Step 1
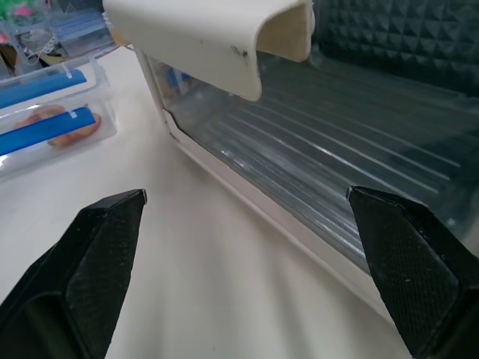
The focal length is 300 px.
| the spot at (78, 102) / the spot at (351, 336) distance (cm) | 34.8 |
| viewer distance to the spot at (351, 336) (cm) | 16.3 |
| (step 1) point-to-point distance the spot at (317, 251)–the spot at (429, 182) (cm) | 10.3 |
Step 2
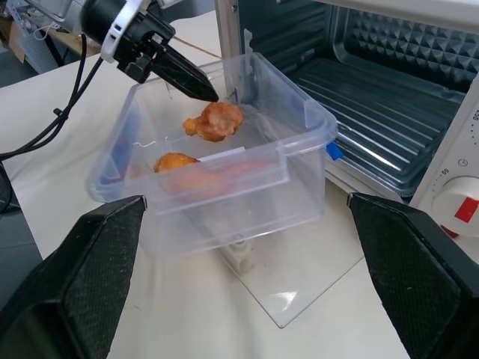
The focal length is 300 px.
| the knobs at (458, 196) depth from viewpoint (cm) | 19.3 |
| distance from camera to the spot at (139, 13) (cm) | 26.3 |
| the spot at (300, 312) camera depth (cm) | 22.0 |
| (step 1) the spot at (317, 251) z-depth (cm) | 18.1 |
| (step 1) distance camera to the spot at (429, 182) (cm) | 21.0 |
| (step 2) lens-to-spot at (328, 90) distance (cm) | 37.4 |
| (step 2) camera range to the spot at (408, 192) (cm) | 24.9 |
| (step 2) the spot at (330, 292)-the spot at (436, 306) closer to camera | spot at (436, 306) |
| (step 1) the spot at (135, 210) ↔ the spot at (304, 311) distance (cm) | 13.3 |
